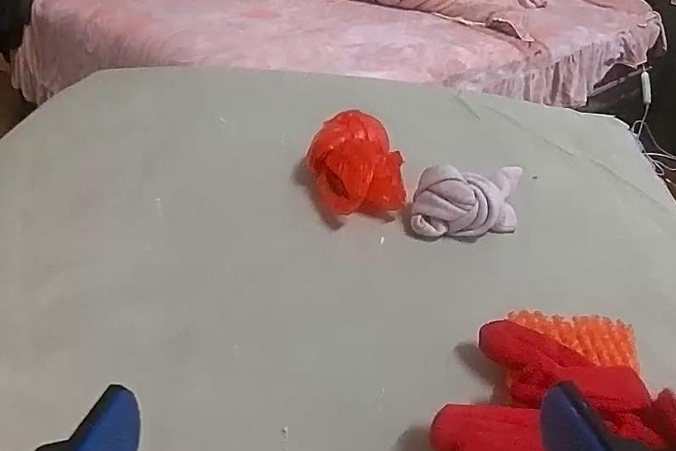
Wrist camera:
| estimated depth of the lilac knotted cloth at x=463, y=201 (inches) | 11.2 |
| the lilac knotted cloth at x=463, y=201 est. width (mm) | 39 |
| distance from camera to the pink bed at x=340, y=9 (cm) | 98.4 |
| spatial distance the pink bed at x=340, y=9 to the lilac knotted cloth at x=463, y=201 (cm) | 83.1 |
